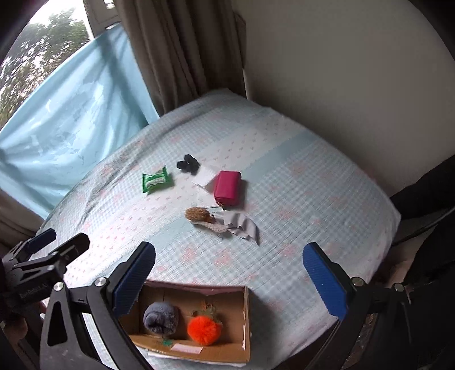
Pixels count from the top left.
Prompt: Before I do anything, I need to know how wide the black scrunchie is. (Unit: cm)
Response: about 6.5cm

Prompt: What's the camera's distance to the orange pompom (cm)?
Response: about 28.1cm

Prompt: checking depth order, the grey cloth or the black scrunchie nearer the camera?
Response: the grey cloth

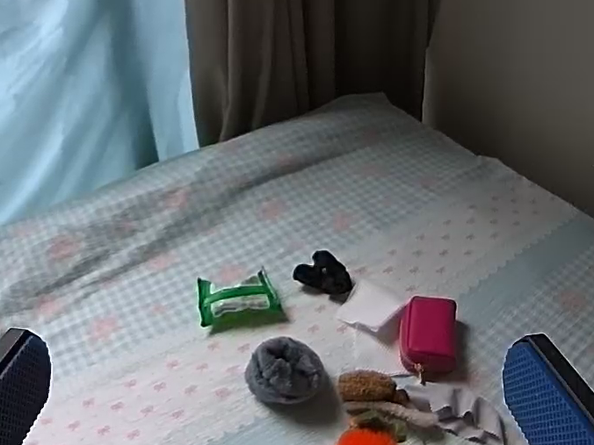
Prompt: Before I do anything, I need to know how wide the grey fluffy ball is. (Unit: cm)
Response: about 8.9cm

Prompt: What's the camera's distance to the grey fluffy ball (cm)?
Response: about 58.1cm

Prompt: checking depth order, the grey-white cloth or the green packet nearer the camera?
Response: the grey-white cloth

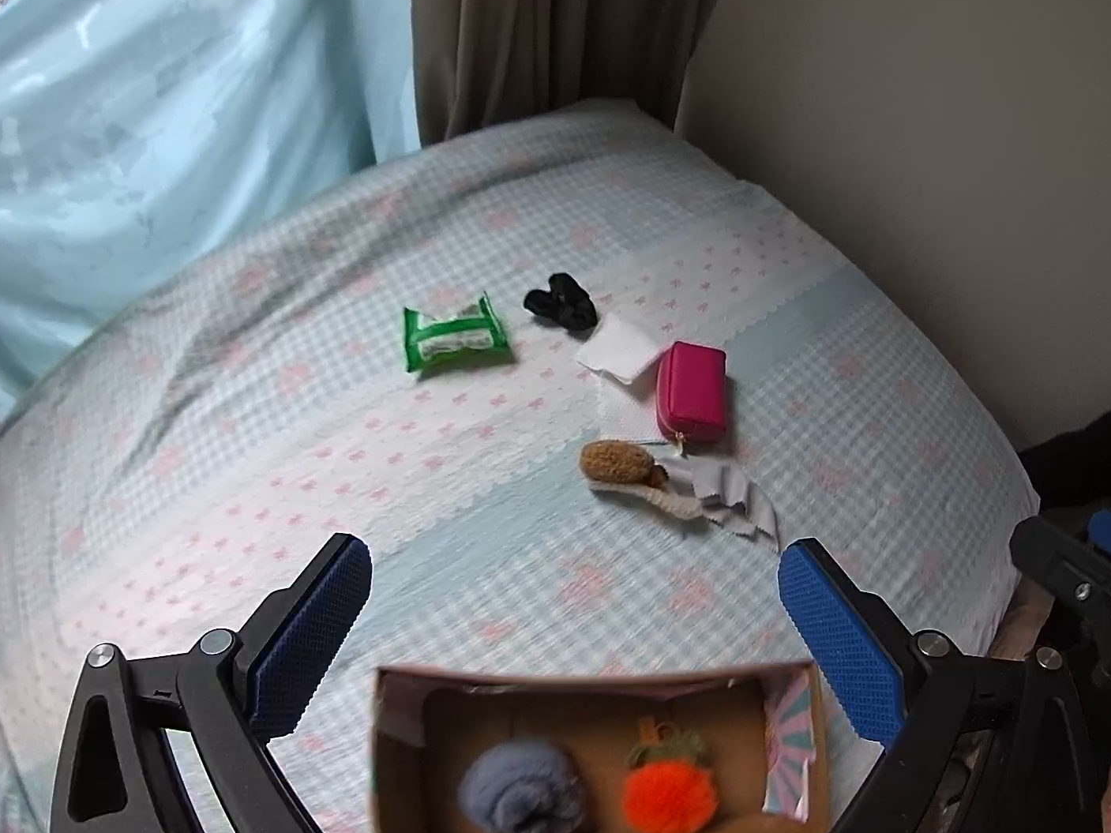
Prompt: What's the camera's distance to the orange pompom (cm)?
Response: about 26.6cm

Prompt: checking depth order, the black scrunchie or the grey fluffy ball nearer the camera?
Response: the grey fluffy ball

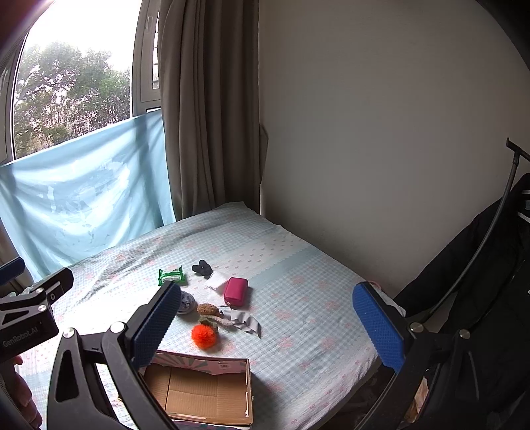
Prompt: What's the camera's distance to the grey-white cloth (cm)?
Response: about 56.9cm

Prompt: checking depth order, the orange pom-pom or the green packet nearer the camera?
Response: the orange pom-pom

